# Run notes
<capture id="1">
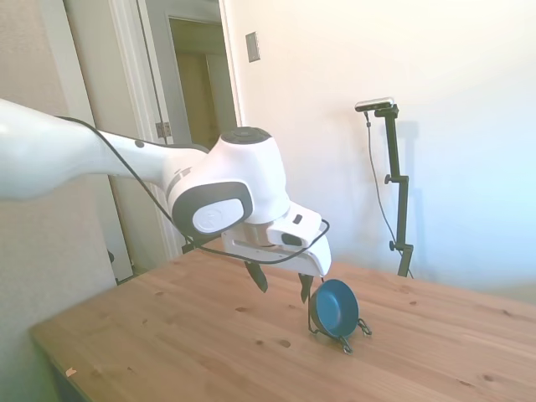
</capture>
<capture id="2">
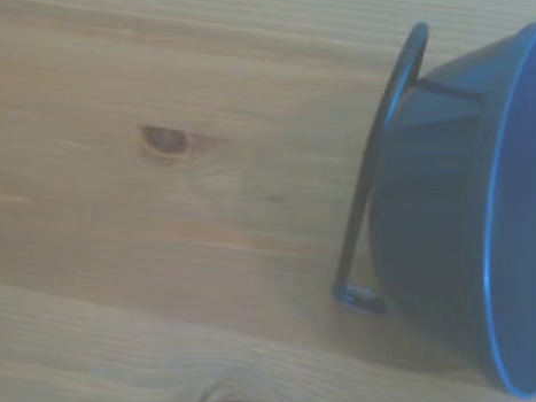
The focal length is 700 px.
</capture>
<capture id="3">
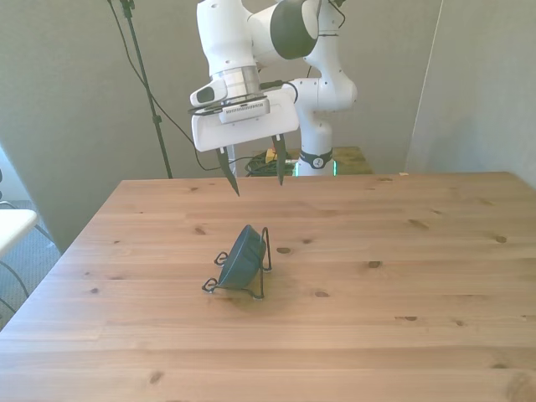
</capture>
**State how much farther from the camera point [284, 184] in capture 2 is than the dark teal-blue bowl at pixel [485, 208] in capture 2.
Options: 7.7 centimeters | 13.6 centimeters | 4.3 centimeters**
13.6 centimeters

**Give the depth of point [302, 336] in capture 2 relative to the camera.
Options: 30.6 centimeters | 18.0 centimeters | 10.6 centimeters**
30.6 centimeters

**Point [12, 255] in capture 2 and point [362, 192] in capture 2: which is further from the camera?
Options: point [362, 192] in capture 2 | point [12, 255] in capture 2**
point [12, 255] in capture 2

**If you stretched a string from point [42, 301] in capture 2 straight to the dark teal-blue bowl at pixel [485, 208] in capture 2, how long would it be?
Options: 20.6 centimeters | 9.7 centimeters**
20.6 centimeters

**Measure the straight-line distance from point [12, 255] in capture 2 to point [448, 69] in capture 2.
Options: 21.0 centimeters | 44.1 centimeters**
21.0 centimeters

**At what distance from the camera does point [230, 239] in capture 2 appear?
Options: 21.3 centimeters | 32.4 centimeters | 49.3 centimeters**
32.4 centimeters

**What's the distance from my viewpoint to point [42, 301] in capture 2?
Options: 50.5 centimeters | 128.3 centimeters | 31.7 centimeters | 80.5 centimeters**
31.7 centimeters

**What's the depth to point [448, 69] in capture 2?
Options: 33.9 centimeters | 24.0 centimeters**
24.0 centimeters

